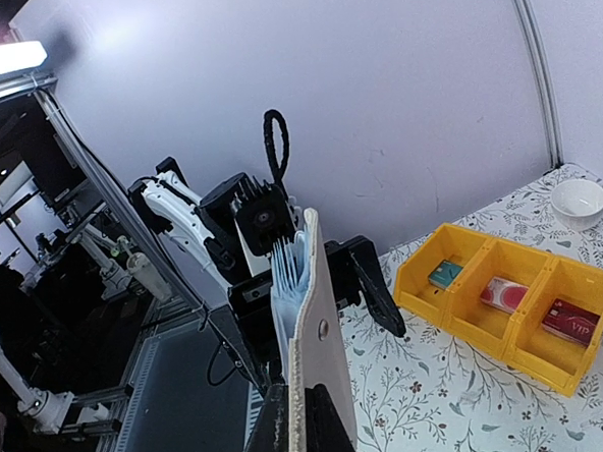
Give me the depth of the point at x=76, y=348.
2.77m.
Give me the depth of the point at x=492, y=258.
0.52m.
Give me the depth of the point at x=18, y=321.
2.12m.
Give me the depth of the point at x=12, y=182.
3.33m.
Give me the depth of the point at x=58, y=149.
0.76m.
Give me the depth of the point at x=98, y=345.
2.68m.
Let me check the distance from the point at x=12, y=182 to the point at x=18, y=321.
2.26m.
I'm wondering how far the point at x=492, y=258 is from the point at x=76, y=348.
3.57m.
